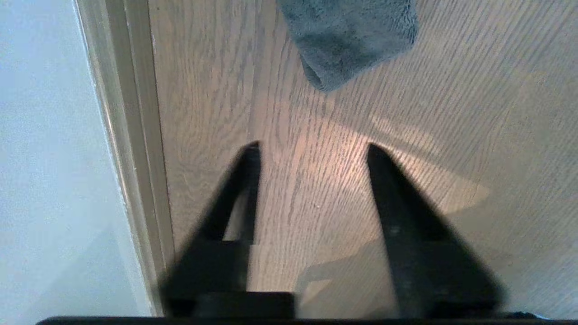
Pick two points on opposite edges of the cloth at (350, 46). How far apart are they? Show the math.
Physical span ≈ 10.8 cm
Edges: (295, 46), (412, 46)
Span in the image = 412 − 295 = 117 px
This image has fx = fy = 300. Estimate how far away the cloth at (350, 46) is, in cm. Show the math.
Depth = focal length × physical span / span in the image = 300 × 10.8 / 117 = 27.7 cm
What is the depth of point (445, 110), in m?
0.307
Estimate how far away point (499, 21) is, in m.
0.250
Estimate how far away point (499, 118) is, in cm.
29.9
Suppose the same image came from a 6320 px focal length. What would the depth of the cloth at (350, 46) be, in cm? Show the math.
Depth = focal length × physical span / span in the image = 6320 × 10.8 / 117 = 583.4 cm
